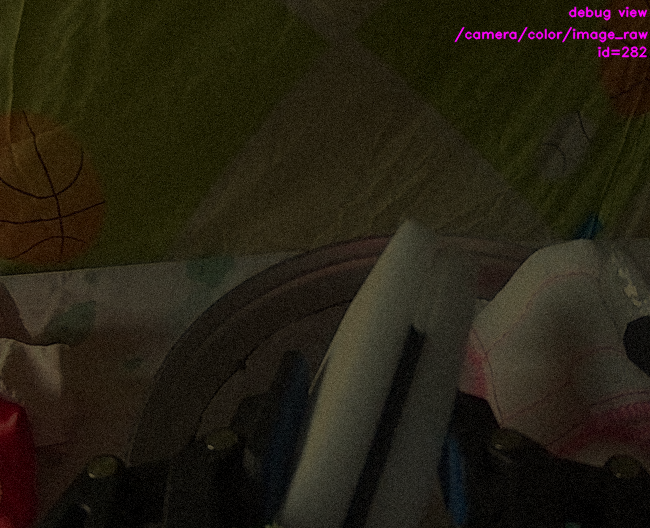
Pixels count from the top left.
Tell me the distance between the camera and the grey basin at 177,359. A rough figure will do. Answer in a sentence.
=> From the lens, the grey basin at 177,359 is about 6 inches away.
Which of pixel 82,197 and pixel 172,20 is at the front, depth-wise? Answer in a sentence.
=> Out of pixel 82,197 and pixel 172,20, closest to the camera is pixel 172,20.
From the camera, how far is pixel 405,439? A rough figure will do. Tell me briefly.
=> The camera is separated from pixel 405,439 by 3 inches.
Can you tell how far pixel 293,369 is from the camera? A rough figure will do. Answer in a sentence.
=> Seen from the camera, pixel 293,369 lies at a depth of 4 inches.
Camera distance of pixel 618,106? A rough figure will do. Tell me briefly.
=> Pixel 618,106 has a depth from the camera of 11 inches.
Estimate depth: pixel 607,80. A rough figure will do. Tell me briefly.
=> The camera is separated from pixel 607,80 by 11 inches.
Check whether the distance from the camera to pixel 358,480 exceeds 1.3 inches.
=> yes
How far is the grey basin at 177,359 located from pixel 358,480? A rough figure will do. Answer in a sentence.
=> The grey basin at 177,359 and pixel 358,480 sit about 4 inches from each other.
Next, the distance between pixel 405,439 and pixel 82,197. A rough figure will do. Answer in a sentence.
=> A string stretched from pixel 405,439 to pixel 82,197 would measure 12 inches.
